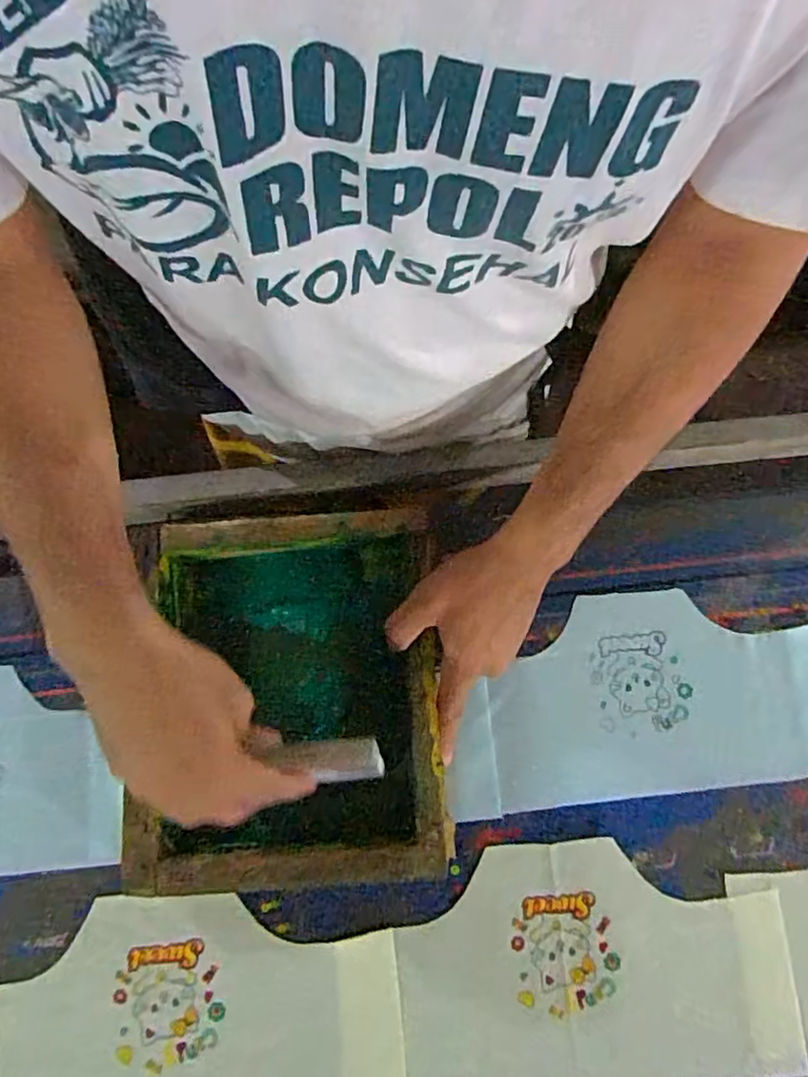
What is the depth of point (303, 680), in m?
0.437
